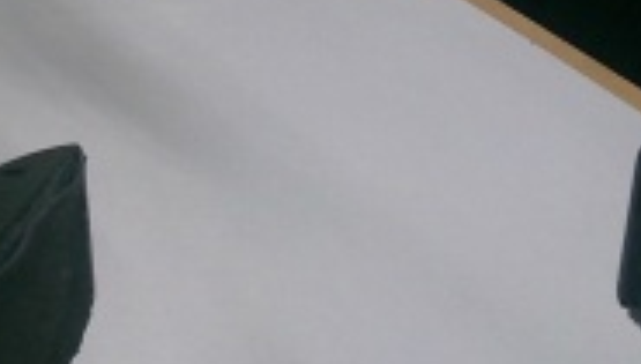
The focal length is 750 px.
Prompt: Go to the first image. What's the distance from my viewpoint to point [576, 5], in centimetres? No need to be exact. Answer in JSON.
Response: {"answer_cm": 170}

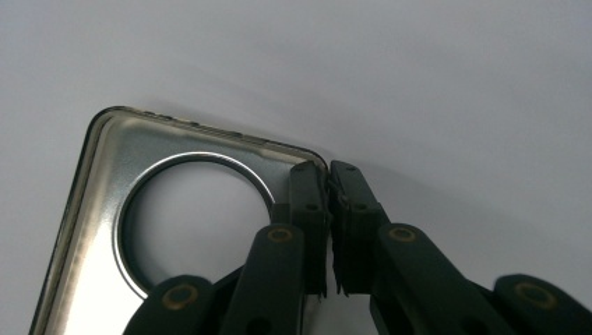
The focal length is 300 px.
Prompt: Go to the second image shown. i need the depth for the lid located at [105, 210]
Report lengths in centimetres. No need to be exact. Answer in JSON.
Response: {"answer_cm": 9}

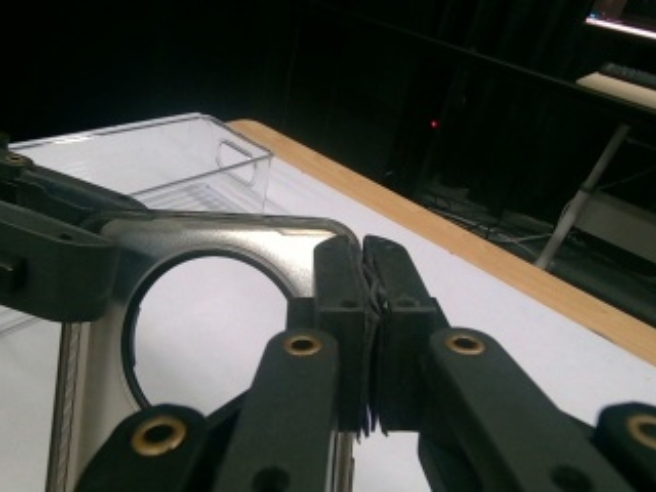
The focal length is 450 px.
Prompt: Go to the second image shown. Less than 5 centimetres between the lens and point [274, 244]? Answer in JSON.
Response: {"answer": false}

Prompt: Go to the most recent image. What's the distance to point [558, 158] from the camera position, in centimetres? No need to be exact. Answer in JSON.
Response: {"answer_cm": 187}

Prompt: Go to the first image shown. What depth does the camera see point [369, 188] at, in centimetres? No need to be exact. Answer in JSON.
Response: {"answer_cm": 30}

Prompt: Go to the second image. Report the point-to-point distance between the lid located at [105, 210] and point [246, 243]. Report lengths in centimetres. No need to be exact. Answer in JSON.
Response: {"answer_cm": 5}

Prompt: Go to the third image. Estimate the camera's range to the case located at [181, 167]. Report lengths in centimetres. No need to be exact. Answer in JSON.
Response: {"answer_cm": 47}

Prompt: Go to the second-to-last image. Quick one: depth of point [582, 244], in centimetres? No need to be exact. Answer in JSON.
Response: {"answer_cm": 11}

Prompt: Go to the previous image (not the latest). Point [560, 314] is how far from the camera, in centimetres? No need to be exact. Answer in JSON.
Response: {"answer_cm": 5}

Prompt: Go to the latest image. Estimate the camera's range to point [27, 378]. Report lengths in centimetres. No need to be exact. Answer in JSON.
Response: {"answer_cm": 25}

